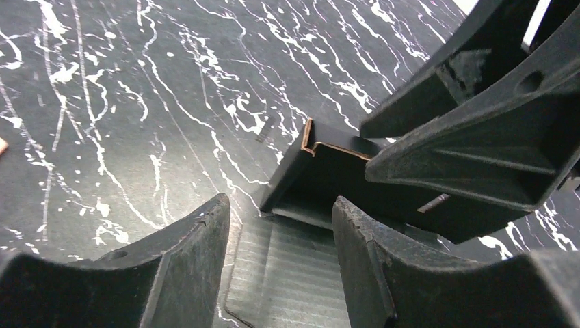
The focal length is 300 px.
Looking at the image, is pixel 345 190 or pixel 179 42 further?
pixel 179 42

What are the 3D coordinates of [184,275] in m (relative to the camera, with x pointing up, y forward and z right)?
(-0.030, 0.082, -0.028)

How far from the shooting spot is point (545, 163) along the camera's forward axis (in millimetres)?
125

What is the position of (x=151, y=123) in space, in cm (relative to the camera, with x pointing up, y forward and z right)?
(3.3, 22.3, -10.1)

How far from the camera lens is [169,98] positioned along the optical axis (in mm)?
239

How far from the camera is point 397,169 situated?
0.153 meters

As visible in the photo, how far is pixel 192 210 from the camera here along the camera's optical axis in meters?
0.205

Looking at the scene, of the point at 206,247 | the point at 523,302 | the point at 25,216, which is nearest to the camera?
the point at 523,302

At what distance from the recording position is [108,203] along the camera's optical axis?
0.615 feet

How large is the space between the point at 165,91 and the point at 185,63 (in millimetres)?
37

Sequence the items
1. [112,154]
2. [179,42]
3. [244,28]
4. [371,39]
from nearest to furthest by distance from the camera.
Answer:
[112,154]
[179,42]
[244,28]
[371,39]

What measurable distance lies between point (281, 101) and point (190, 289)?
8.63 inches

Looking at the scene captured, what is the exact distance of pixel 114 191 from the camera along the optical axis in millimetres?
192

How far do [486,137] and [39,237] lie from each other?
240 mm

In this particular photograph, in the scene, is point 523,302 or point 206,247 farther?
point 206,247

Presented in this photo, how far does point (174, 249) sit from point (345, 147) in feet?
0.375

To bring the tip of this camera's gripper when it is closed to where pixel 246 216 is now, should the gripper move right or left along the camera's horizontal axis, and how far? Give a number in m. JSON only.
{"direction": "left", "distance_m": 0.026}

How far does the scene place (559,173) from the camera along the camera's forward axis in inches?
4.79

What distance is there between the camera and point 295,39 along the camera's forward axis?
0.331 meters

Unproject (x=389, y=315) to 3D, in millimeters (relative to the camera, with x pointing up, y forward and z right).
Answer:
(-35, 70, 25)

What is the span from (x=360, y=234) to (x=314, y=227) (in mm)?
139

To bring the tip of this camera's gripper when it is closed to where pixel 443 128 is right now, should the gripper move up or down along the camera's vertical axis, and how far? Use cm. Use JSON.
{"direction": "up", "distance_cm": 3.5}

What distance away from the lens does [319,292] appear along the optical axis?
21.1 centimetres

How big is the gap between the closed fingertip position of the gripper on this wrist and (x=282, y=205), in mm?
69

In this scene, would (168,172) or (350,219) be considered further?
(168,172)

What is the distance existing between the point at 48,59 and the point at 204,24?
0.135m

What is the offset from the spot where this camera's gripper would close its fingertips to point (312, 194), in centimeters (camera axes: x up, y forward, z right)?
(-0.2, 6.7, 2.2)
